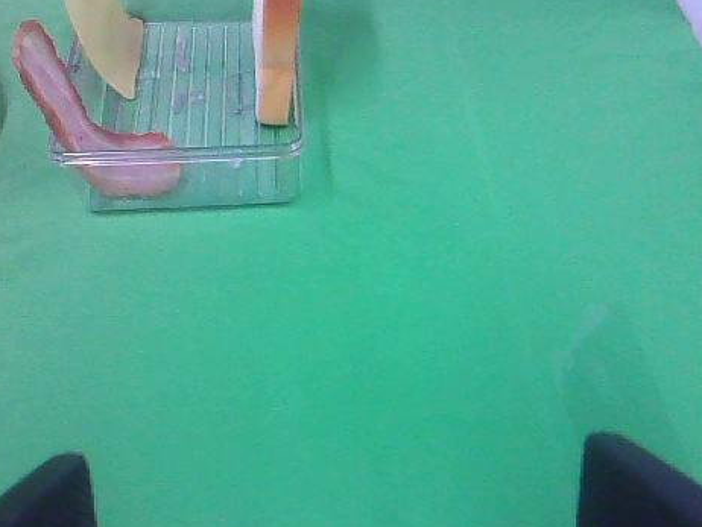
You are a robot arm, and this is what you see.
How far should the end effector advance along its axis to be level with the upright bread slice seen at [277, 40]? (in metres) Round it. 0.34 metres.
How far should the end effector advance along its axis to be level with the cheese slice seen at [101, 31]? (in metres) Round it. 0.40 metres.
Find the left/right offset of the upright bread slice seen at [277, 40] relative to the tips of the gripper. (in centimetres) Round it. Left 2 centimetres.
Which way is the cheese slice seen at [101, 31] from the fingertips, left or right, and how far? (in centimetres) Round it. Left 13 centimetres.
